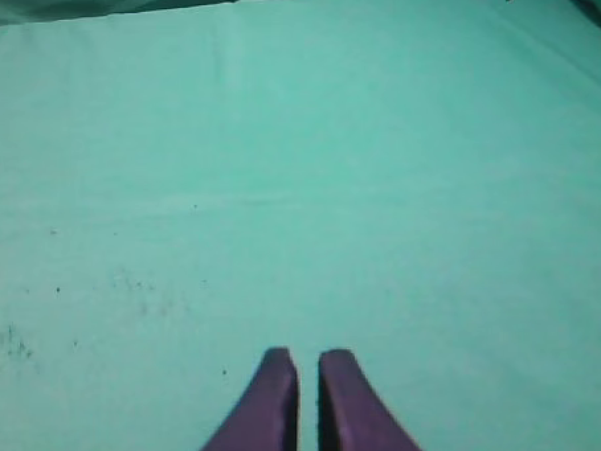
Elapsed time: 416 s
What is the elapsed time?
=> 416 s
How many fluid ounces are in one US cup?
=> 8 fluid ounces
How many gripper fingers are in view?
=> Two
In the actual world, the table cloth at x=278, y=147 is how far from the point at x=600, y=327, in cm?
=> They're about 23.8 cm apart.
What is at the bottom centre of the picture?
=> It is a pair of dark gripper fingers.
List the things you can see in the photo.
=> A green cloth-like surface and two dark gripper fingers
